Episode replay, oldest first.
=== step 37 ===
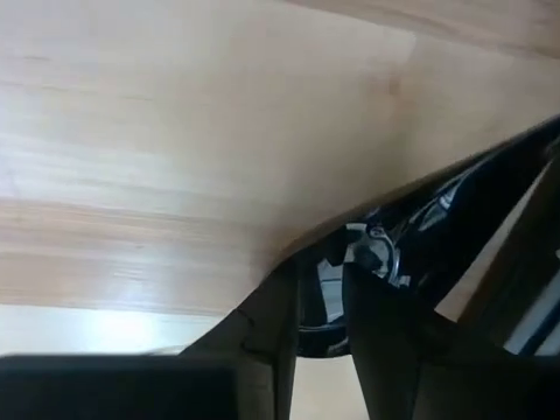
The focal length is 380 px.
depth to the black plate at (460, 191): 10 cm
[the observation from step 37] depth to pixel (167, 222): 10 cm
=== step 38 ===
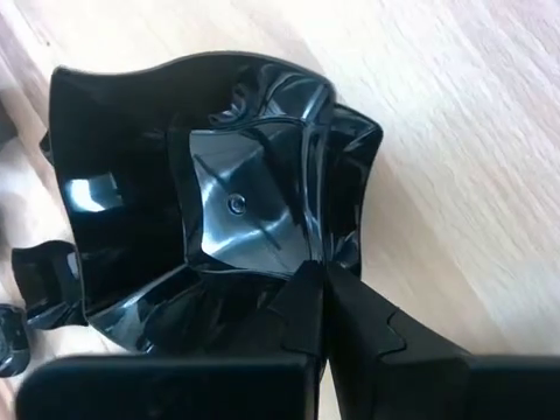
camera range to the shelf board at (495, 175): 28 cm
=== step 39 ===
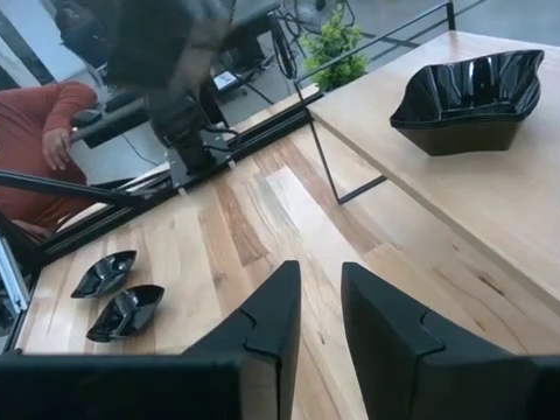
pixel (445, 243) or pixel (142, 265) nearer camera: Pixel (445, 243)
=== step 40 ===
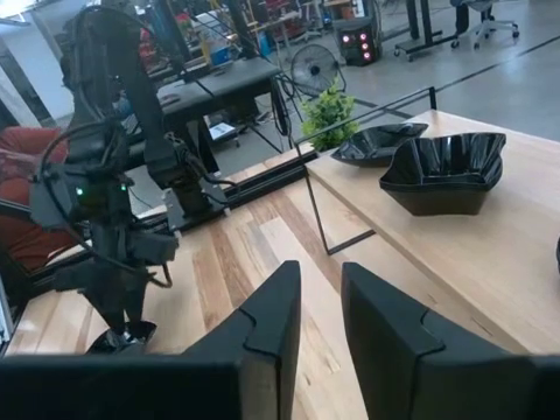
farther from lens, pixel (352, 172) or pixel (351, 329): Pixel (352, 172)
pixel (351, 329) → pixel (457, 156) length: 28 cm
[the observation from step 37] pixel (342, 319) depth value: 11 cm
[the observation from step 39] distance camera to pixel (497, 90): 27 cm
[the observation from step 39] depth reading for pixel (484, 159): 26 cm
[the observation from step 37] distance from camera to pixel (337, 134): 10 cm
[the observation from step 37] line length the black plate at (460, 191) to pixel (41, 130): 11 cm
